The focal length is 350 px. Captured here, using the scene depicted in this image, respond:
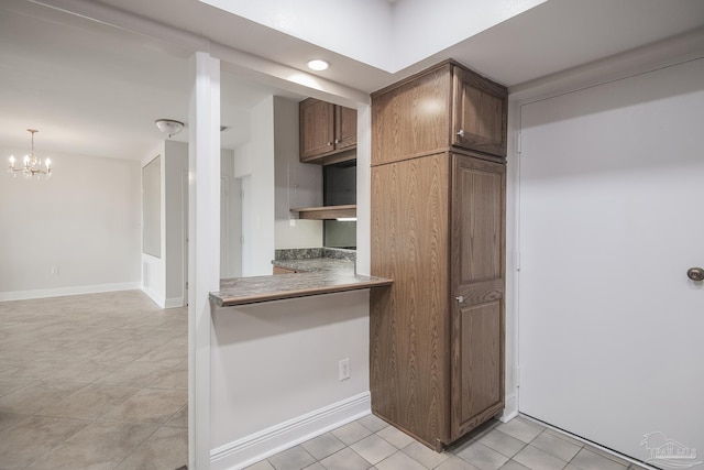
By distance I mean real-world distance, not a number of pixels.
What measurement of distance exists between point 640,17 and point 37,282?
7.94 metres

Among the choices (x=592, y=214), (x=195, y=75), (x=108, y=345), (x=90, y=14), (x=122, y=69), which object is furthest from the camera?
(x=108, y=345)

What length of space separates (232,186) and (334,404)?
424cm

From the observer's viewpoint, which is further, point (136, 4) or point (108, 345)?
point (108, 345)

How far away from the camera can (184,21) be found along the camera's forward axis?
1.56 meters

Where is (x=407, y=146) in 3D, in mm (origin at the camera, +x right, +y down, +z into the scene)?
(338, -535, 2141)

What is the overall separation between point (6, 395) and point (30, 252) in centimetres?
428

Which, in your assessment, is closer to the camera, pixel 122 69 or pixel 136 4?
pixel 136 4

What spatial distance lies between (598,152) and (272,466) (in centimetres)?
248

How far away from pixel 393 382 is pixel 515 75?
6.62 ft

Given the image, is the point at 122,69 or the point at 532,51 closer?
the point at 532,51

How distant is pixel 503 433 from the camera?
2164 millimetres

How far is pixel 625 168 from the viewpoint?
190 centimetres

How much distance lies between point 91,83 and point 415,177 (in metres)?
2.88

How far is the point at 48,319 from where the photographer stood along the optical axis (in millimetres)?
4570

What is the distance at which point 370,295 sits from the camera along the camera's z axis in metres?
2.43

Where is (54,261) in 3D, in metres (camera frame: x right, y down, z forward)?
(-5.02, 0.45, 5.94)

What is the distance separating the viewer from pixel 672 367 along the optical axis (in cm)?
175

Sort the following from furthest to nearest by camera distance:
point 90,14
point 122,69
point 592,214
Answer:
point 122,69 > point 592,214 > point 90,14

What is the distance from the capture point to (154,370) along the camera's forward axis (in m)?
3.06

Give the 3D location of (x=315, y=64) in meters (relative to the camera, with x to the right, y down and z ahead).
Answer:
(-0.21, -0.95, 1.96)

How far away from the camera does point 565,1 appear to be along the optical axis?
1389 mm

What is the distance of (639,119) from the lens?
1849 millimetres
